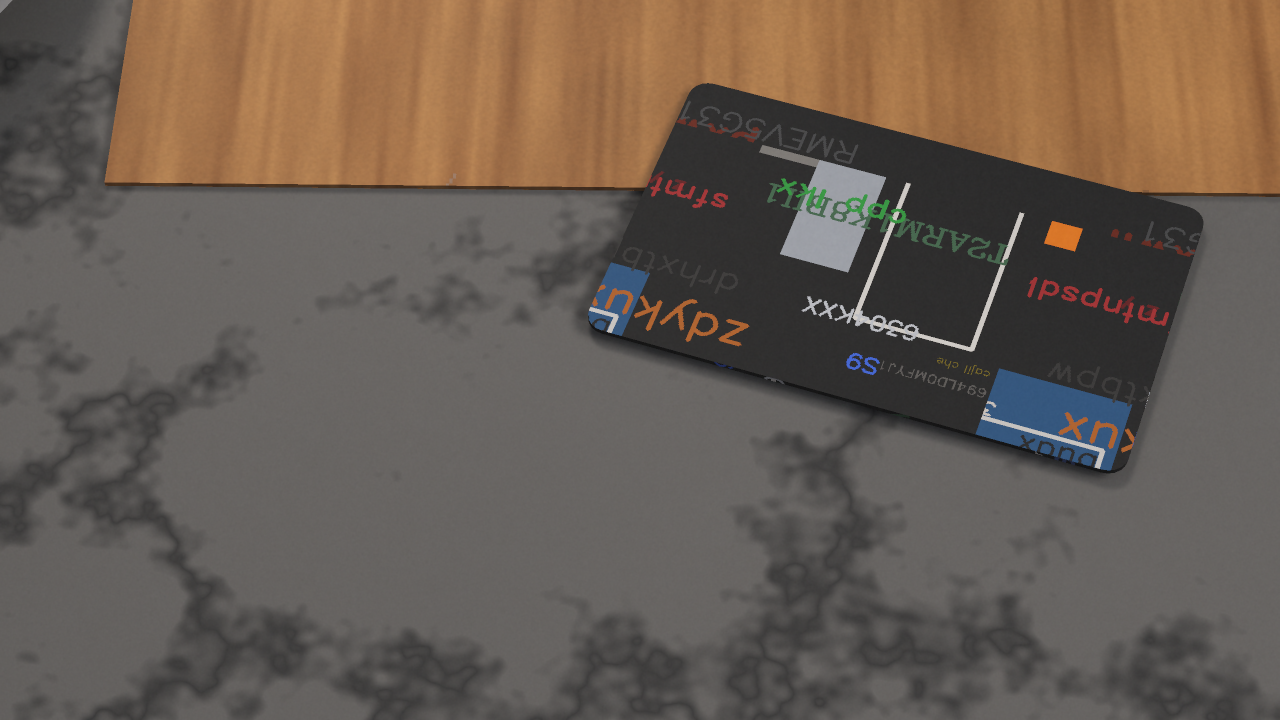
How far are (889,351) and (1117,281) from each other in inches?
1.52

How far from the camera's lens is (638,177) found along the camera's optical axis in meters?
0.512

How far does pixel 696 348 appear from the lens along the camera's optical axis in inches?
19.28

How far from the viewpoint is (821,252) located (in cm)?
50.1

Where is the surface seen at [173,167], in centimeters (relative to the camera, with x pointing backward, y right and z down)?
(-51.4, -7.5, -3.1)

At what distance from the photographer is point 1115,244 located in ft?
1.645

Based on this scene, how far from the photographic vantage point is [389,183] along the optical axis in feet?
1.677

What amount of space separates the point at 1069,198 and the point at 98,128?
15.8 cm

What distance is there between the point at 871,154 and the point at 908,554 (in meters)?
0.076

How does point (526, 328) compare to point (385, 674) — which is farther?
point (526, 328)

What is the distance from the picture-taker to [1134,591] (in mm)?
464

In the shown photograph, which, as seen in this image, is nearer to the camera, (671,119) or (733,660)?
(733,660)

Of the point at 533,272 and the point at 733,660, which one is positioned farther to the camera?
the point at 533,272

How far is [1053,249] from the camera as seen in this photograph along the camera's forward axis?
0.501 meters

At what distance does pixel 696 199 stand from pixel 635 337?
2.9cm

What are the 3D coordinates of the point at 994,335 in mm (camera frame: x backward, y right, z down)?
(-491, 55, -4)

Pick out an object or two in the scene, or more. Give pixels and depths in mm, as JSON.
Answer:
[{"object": "card", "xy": [902, 275], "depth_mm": 498}]

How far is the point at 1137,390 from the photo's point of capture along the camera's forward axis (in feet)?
1.588
